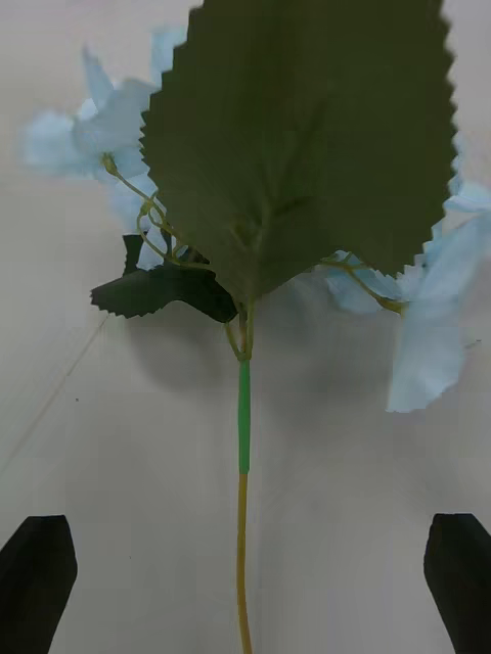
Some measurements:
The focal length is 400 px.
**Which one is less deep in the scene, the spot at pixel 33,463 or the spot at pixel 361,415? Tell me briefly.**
The spot at pixel 361,415, I think.

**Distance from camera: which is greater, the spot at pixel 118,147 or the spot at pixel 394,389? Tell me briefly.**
the spot at pixel 394,389

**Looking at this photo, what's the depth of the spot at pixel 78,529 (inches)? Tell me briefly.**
7.9 in, roughly.

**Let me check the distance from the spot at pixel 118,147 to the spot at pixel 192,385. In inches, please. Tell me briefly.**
About 4.5 in, straight-line.

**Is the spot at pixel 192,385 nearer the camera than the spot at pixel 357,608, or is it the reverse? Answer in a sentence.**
Pretty sure it's the spot at pixel 357,608.

